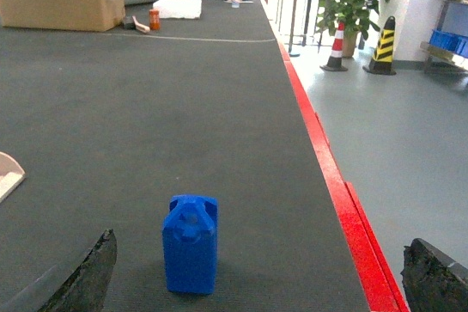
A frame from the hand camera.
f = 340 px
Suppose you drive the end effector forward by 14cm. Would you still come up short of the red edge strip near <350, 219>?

Yes.

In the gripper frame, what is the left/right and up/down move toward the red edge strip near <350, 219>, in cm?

right: 14.4, then down: 23.2

